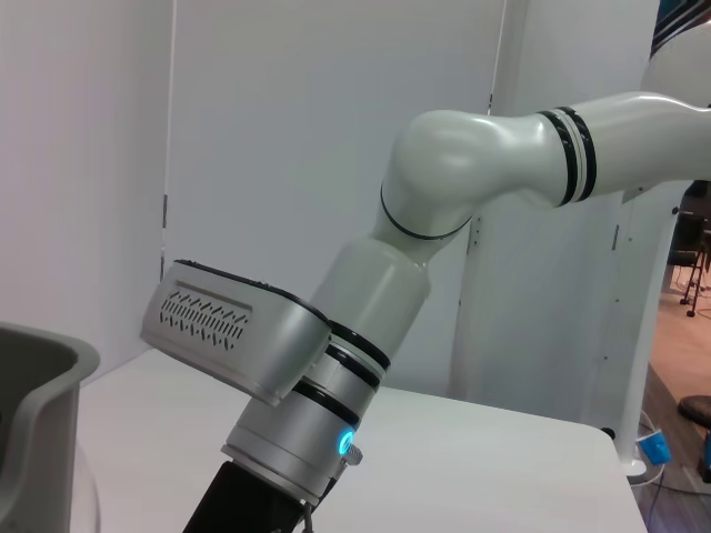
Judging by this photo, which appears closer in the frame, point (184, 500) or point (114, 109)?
point (184, 500)

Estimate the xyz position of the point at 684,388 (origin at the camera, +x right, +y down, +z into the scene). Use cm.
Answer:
(139.4, 48.6, 282.9)

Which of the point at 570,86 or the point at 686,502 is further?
the point at 686,502

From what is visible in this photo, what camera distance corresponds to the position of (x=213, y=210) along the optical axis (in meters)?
0.854

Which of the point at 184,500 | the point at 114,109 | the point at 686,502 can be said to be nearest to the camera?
the point at 184,500

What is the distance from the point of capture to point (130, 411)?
27.43 inches

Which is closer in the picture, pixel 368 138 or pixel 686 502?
pixel 368 138

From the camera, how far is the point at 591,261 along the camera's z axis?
2.930 ft

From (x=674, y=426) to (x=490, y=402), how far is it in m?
1.848

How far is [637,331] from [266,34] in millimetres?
1183

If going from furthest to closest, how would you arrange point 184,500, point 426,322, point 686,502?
point 686,502, point 426,322, point 184,500

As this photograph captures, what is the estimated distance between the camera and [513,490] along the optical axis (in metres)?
0.621

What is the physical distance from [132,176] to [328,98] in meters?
0.245

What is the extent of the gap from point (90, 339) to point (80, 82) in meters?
0.272

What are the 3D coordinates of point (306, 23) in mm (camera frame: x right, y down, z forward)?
(-49, -290, 797)

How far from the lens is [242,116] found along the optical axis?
0.827 meters

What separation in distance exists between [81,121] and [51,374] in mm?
416

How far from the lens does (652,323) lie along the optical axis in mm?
1613

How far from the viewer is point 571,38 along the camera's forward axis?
82.0 centimetres

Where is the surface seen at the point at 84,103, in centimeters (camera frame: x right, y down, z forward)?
(-26.0, -16.6, 67.5)

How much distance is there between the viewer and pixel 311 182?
32.74 inches

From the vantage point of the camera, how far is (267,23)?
802mm

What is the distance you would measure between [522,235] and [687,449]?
1.759 m
